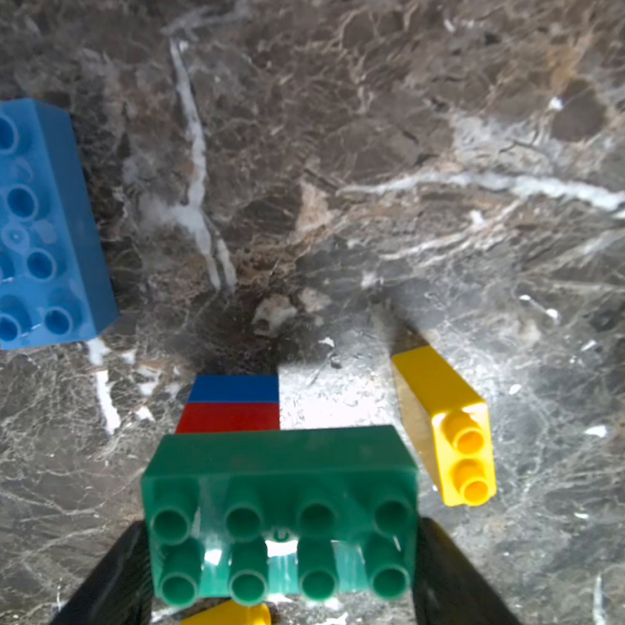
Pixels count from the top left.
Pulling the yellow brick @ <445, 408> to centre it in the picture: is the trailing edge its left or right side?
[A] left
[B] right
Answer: B
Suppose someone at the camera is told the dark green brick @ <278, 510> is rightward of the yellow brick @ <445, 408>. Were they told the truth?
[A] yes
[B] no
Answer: B
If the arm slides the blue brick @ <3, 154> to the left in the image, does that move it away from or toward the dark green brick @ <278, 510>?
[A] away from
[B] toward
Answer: A
